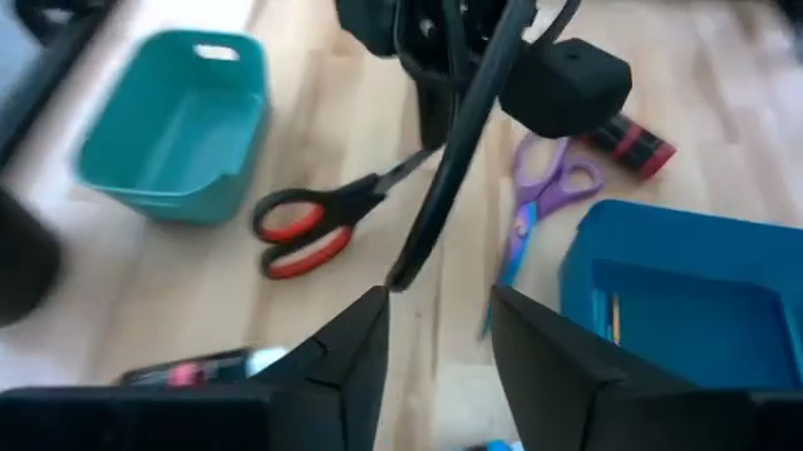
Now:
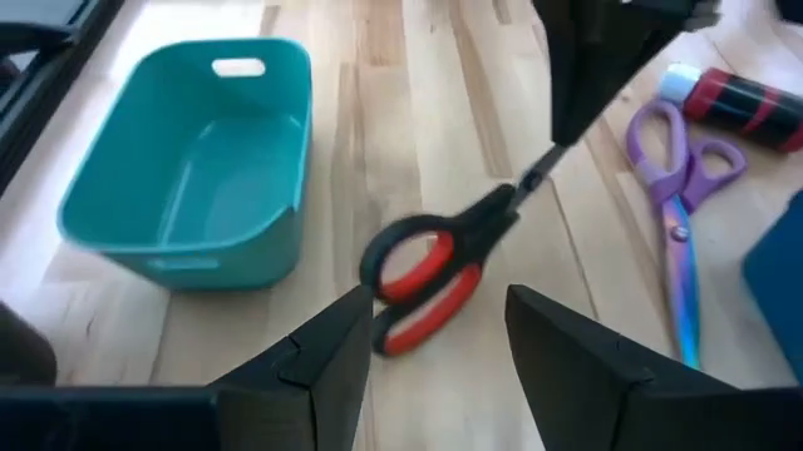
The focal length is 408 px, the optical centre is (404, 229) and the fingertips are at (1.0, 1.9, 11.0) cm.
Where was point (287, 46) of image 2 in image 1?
[252, 44]
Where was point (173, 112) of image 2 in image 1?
[166, 83]
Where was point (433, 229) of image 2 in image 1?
[308, 201]
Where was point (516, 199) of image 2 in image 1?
[382, 185]
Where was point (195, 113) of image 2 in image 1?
[184, 84]
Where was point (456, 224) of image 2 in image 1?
[325, 198]
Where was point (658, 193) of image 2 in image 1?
[520, 197]
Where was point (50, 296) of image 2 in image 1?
[66, 211]
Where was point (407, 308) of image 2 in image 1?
[288, 249]
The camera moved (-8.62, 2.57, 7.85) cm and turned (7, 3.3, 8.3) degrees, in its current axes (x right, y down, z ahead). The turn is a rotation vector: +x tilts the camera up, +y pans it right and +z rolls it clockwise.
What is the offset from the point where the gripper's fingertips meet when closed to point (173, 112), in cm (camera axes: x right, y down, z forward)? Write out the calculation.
Same point in image 1: (166, 83)
Lens distortion: small
With the camera's turn undone = (166, 83) rotated by (-7, -3.3, -8.3) degrees = (126, 170)
Disparity in y = 170 - 112 = 58 px
Pixels from centre = 170 - 229 = -59 px
Depth = (focal length * move down - pixels from centre * move ahead) / disparity = (408 * 2.57 - (-59) * 7.85) / 58 = (1048.56 - (-463.15)) / 58 = 1511.71 / 58 = 26.1 cm
Right of the camera ≈ -15.0 cm
Down from the camera ≈ -7.6 cm
Offset = (right, down, depth) - fingertips = (-15.0, -7.6, 26.1) - (1.0, 1.9, 11.0) = (-16.0, -9.5, 15.1) cm
Between the fingers? no
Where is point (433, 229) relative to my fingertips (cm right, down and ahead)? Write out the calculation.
Same point in image 1: (308, 201)
Lens distortion: small
With the camera's turn undone = (308, 201) rotated by (-7, -3.3, -8.3) degrees = (283, 267)
Disparity in x = 283 - 433 = -150 px
Pixels from centre = 283 - 404 = -121 px
Depth = (focal length * move right - pixels from centre * move ahead) / disparity = (408 * (-8.62) - (-121) * 7.85) / (-150) = (-3516.96 - (-949.85)) / (-150) = -2567.11 / (-150) = 17.1 cm
Right of the camera = (x - centre x) * depth / focal length = (433 - 404) * 17.1 / 408 = 1.2 cm
Down from the camera = (y - centre y) * depth / focal length = (229 - 229) * 17.1 / 408 = 0.0 cm
Offset = (right, down, depth) - fingertips = (1.2, 0.0, 17.1) - (1.0, 1.9, 11.0) = (0.2, -1.9, 6.1) cm
Between the fingers? no
